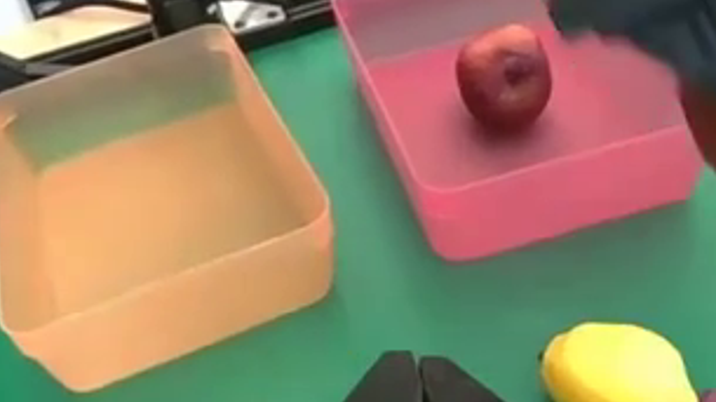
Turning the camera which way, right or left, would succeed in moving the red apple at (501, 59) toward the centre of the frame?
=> Right
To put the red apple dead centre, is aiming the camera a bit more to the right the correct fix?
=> Yes
